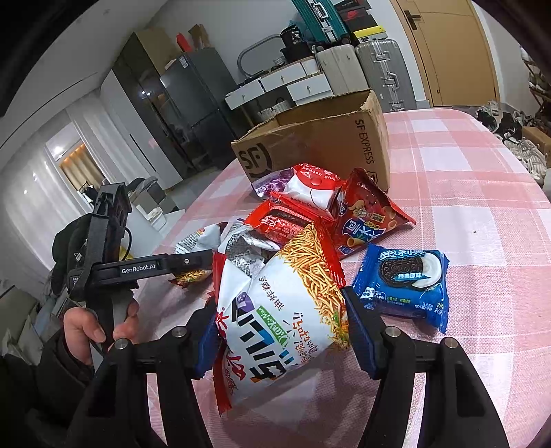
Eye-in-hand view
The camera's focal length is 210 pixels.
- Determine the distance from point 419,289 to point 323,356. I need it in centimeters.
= 8.3
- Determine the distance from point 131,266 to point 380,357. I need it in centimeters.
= 19.3
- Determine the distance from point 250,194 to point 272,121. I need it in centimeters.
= 14.6
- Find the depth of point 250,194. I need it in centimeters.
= 38.6
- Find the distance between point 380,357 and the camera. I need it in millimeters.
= 62
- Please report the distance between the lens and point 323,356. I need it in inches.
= 5.4
